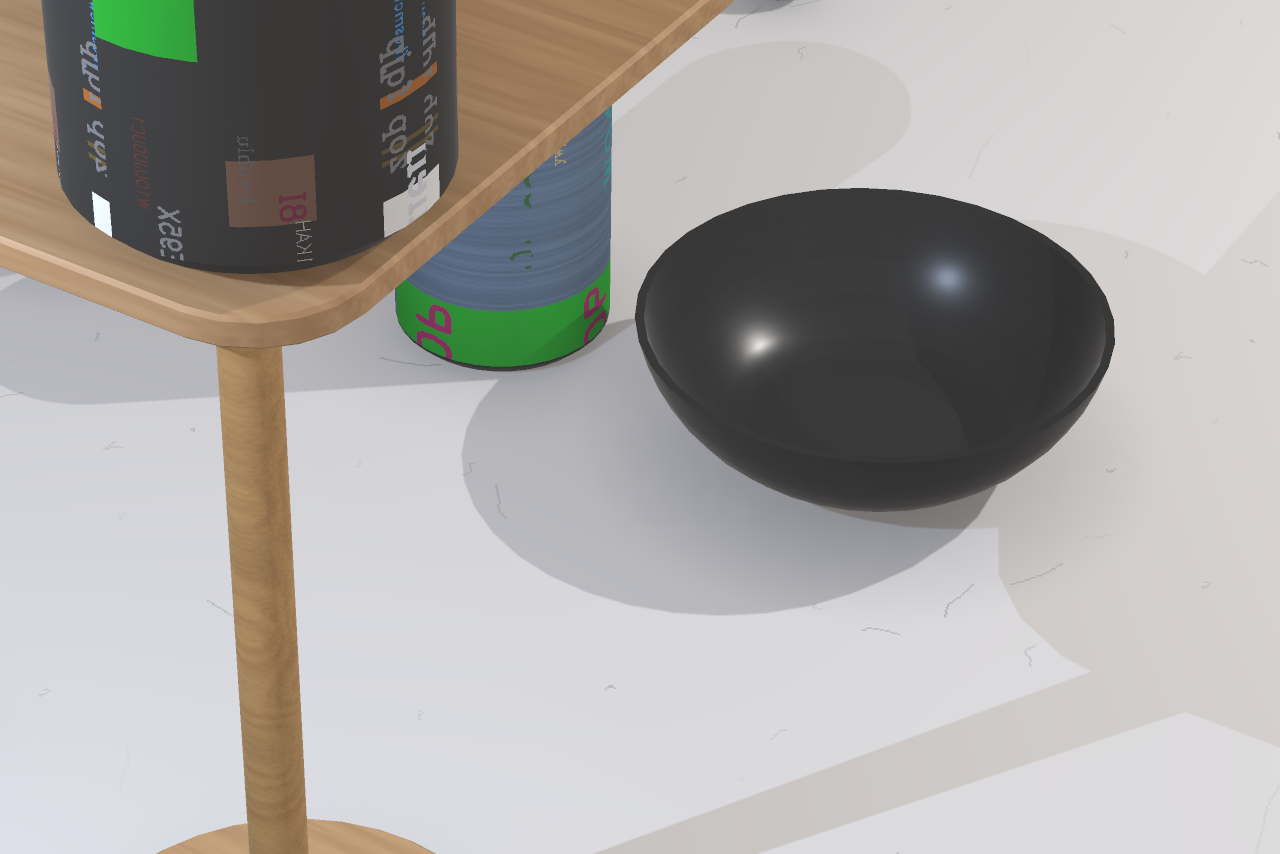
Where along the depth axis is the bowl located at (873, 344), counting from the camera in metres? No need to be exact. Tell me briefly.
Maybe 1.3 meters.
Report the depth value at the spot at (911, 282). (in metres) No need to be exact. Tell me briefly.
Roughly 1.3 meters from the viewpoint.
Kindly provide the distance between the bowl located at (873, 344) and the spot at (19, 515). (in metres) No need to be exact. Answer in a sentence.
It comes to 0.3 meters.
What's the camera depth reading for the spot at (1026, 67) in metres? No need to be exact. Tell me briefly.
Roughly 1.4 meters from the viewpoint.
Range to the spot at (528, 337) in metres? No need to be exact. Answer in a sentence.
It's 1.3 meters away.
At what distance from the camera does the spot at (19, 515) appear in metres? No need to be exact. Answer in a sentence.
Its depth is about 1.2 meters.
